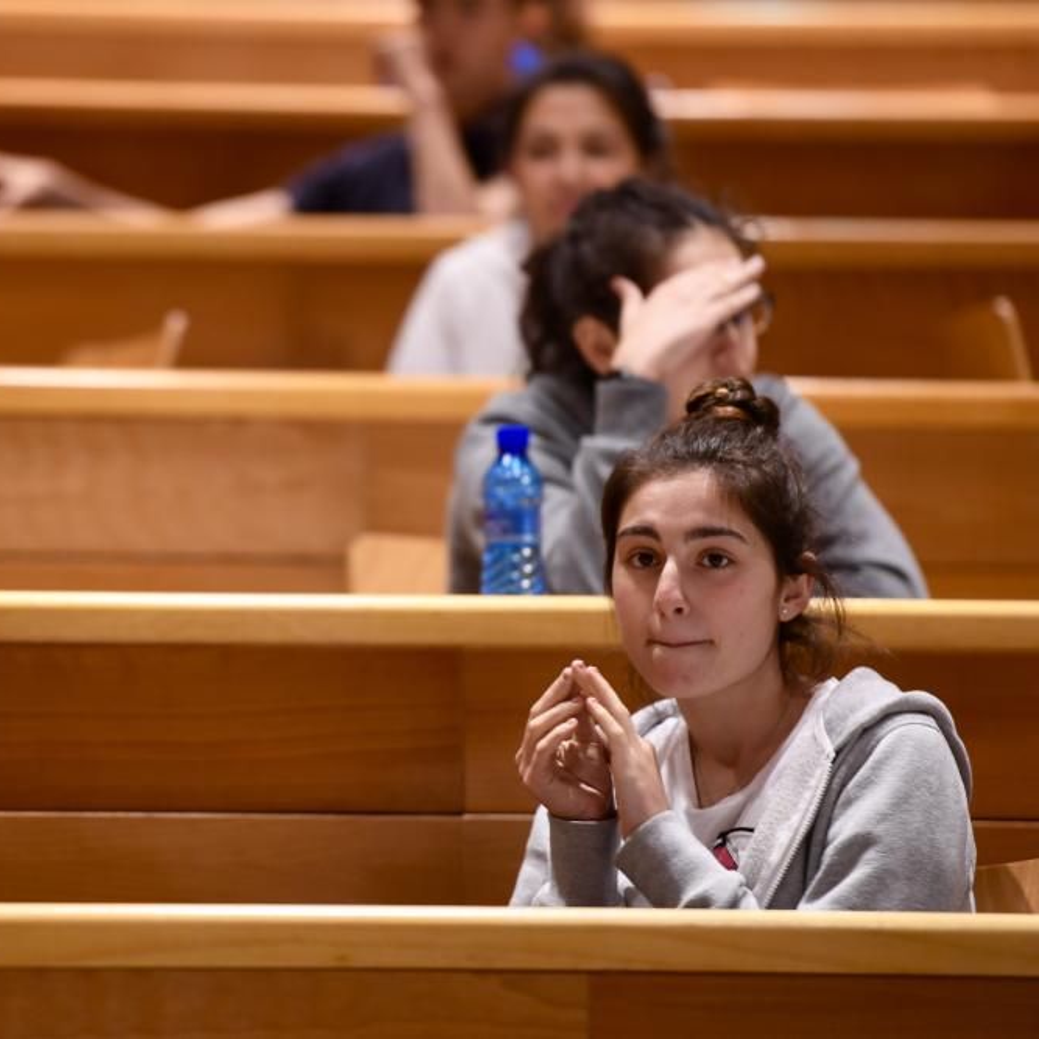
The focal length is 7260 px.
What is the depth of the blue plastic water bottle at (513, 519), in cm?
785.1
